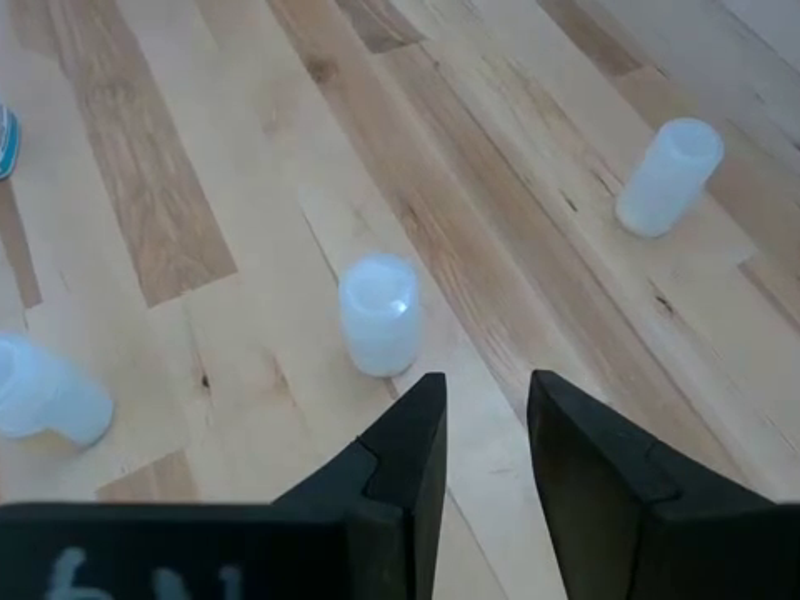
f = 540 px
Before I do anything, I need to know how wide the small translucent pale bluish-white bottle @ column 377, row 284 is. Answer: The small translucent pale bluish-white bottle @ column 377, row 284: about 3.1cm.
